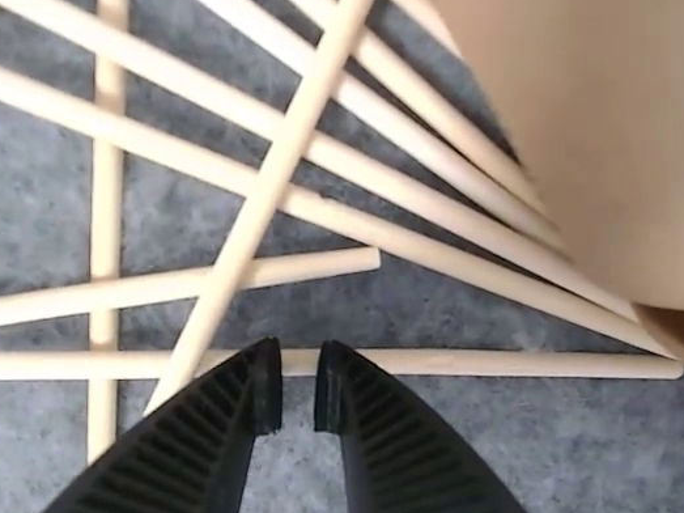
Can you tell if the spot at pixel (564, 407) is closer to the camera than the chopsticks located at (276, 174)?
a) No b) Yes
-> a
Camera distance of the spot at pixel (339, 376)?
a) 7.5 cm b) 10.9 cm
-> b
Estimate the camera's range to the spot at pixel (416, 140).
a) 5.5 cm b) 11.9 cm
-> b
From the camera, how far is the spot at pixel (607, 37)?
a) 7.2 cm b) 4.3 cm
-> a
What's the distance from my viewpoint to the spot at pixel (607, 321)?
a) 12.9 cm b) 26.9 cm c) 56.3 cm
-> a
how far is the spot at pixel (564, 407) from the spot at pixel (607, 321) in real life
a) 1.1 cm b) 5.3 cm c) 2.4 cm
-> c
